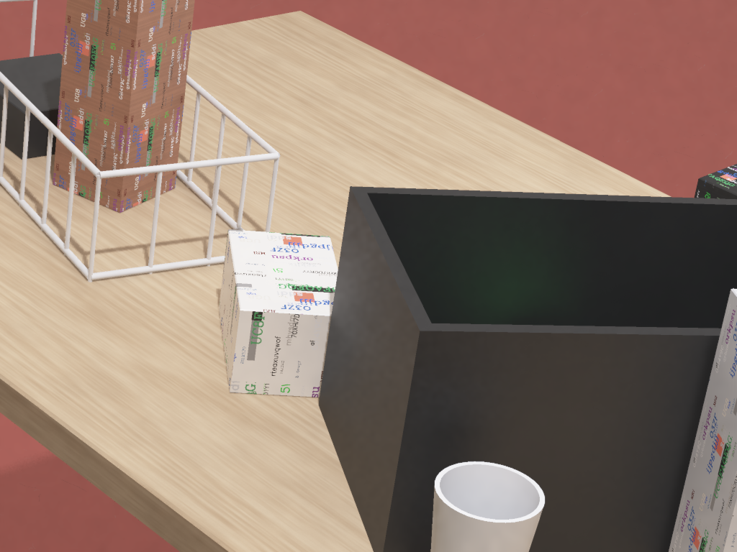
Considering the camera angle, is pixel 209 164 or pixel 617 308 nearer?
pixel 617 308

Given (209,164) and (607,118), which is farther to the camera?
(607,118)

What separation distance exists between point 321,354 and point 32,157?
16.95 inches

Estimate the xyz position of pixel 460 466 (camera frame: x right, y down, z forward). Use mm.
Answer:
(55, 113, 1274)

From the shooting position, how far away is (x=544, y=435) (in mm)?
1316

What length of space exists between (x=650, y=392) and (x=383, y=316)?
171 millimetres

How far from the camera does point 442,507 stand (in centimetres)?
123.8

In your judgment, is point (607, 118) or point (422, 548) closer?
point (422, 548)

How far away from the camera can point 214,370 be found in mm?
1533

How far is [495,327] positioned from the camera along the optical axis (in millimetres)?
1279

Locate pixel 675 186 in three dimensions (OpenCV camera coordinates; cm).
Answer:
(61.3, -17.9, 428.6)

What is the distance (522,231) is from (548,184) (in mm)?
454

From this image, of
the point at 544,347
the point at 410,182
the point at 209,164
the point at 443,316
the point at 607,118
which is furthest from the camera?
the point at 607,118

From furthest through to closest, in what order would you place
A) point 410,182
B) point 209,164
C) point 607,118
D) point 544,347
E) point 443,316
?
point 607,118
point 410,182
point 209,164
point 443,316
point 544,347

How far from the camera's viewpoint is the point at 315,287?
1.523m

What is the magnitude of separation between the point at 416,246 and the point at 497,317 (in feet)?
0.280

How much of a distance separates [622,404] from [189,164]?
1.490ft

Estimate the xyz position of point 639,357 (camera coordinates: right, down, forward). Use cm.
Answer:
(16.5, 5.0, 130.4)

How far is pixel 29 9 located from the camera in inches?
184.31

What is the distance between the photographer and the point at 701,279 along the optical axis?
151.8 cm

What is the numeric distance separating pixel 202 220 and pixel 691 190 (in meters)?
2.649

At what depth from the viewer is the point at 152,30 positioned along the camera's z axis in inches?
66.56

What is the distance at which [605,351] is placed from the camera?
1297 millimetres
